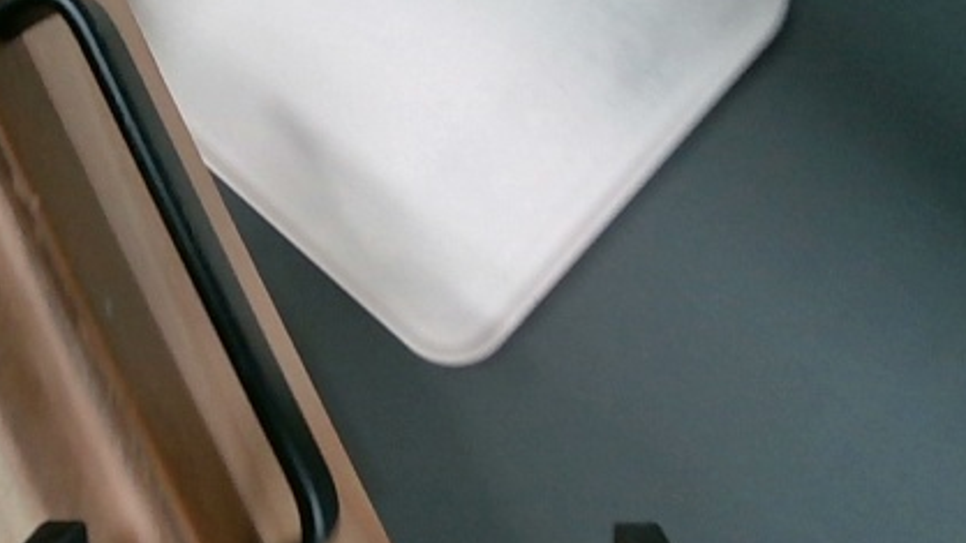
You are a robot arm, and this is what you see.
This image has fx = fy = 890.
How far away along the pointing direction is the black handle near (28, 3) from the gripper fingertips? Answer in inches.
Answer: 3 in.
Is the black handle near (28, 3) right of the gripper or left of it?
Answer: Left.
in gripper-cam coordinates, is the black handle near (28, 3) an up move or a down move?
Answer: Up.
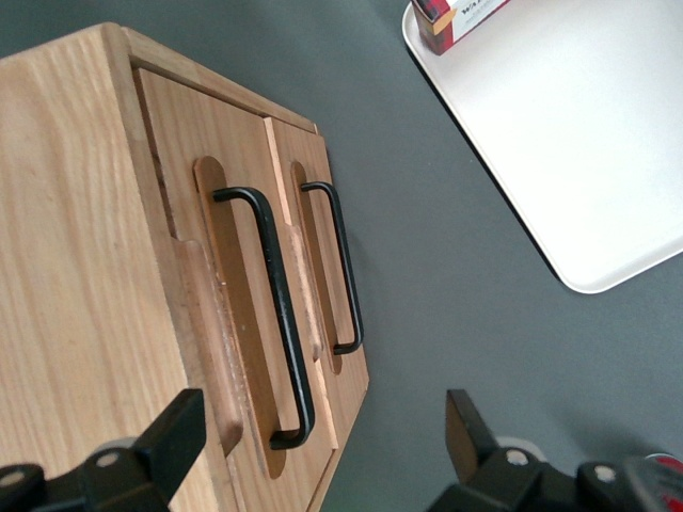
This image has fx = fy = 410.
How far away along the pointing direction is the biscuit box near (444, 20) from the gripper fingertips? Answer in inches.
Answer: 10 in.
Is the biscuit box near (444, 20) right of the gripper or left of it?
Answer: Right.
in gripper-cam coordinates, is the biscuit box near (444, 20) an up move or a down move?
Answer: Up.
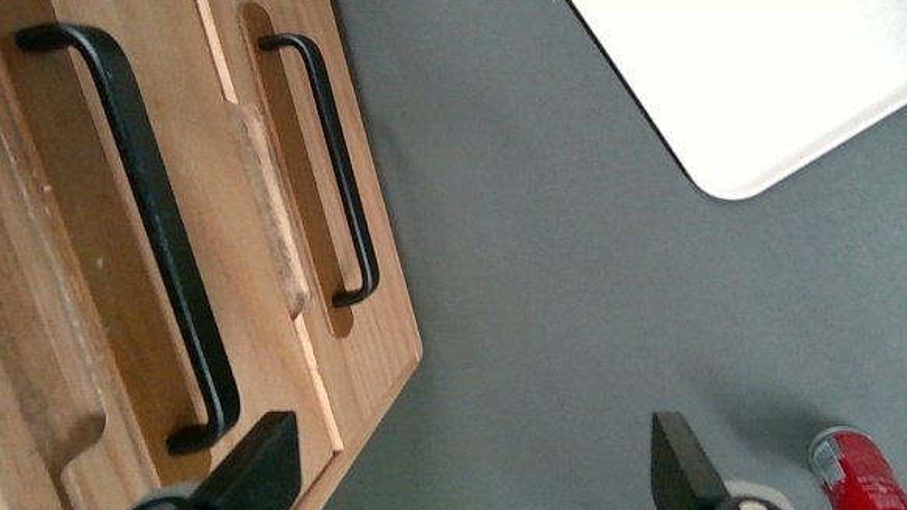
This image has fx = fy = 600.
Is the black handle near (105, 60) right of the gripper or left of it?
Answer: Left.
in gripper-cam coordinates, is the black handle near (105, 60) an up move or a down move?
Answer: Up.
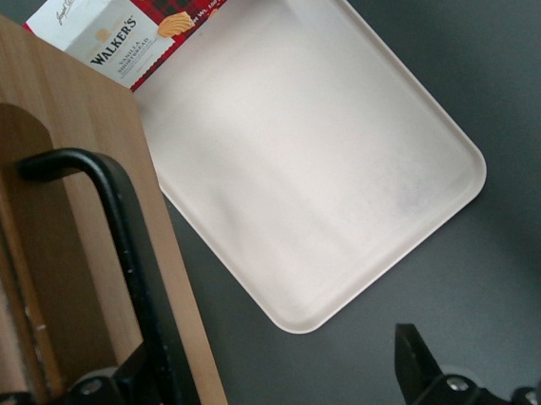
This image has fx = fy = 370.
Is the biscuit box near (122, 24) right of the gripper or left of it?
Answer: Left.
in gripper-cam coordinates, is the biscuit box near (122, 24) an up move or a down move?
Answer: Up.
